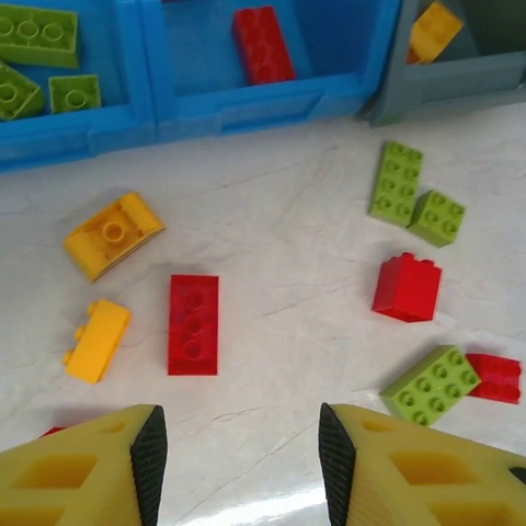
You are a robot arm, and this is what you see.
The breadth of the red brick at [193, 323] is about 3.1 centimetres.
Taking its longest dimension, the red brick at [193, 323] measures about 6.3 centimetres.
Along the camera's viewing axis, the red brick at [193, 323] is 27.7 centimetres out.
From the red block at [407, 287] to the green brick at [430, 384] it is 6.8 centimetres.
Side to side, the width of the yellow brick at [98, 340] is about 2.6 centimetres.
